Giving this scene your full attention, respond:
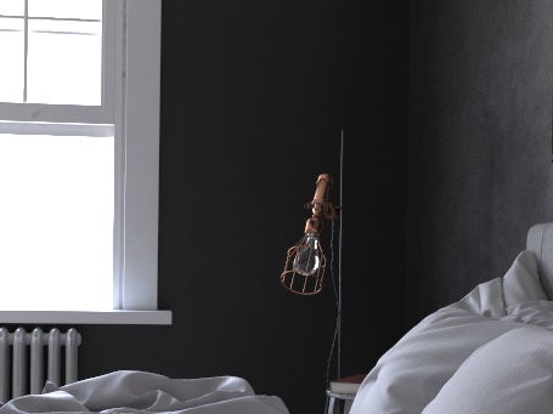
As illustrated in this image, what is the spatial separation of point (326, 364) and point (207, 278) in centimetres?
82

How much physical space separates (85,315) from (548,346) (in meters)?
3.64

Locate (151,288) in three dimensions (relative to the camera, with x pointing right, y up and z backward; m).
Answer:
(-0.67, -0.44, -5.75)

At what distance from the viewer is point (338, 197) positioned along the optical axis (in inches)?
238

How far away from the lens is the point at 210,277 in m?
5.93

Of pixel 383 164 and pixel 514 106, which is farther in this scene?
pixel 383 164

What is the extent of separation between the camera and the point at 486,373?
2.36 metres

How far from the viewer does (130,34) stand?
5.82 meters

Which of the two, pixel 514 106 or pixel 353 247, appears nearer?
pixel 514 106

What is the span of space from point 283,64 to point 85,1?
112 centimetres

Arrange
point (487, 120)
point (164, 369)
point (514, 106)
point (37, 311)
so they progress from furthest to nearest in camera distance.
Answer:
point (164, 369) → point (37, 311) → point (487, 120) → point (514, 106)

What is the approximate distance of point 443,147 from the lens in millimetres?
5390

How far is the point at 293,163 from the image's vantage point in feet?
19.8

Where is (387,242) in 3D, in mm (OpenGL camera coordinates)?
(623, -200, -6063)

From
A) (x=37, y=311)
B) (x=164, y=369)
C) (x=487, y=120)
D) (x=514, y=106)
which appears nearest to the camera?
(x=514, y=106)

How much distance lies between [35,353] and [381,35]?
258 cm

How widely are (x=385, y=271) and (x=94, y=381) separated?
3.11 metres

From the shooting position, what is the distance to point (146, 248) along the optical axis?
18.9 feet

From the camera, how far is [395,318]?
6043 mm

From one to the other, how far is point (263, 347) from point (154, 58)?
167 cm

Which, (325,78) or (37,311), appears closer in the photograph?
(37,311)

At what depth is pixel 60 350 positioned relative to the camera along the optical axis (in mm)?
5619

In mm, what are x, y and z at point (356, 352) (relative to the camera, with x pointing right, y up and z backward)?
(451, -819, -6006)
